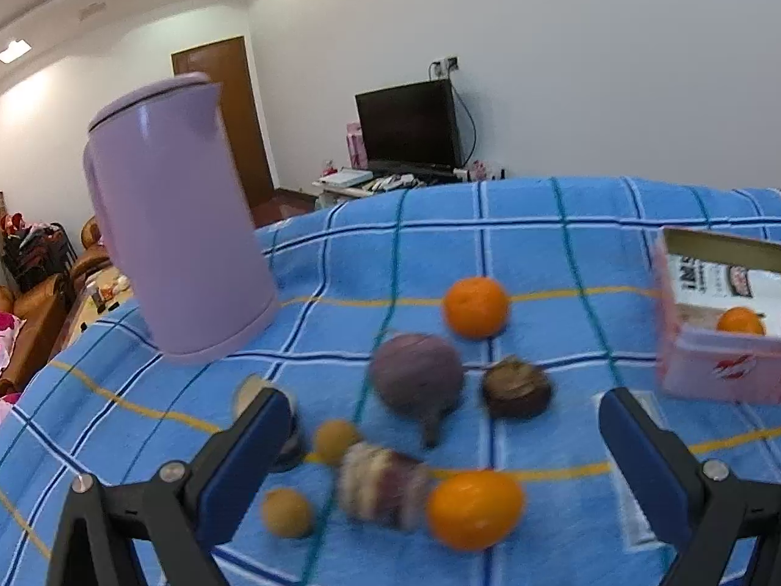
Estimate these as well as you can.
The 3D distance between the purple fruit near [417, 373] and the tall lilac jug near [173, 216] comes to 21.6 cm.
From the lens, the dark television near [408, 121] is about 180.5 cm away.
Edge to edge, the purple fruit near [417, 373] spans 4.7 cm.
